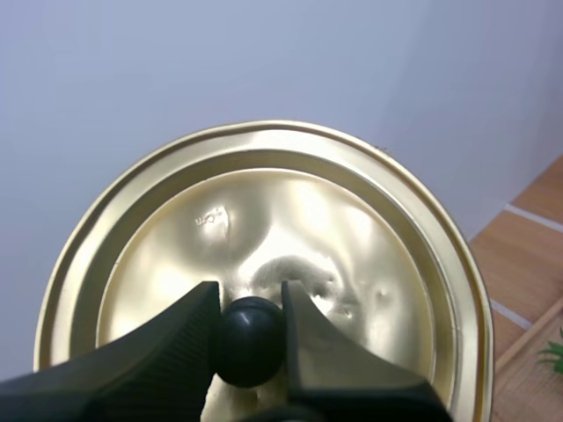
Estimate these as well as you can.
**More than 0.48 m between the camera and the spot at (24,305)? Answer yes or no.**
No.

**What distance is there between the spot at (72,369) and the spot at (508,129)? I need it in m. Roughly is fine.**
0.60

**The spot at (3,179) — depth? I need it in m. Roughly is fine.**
0.22

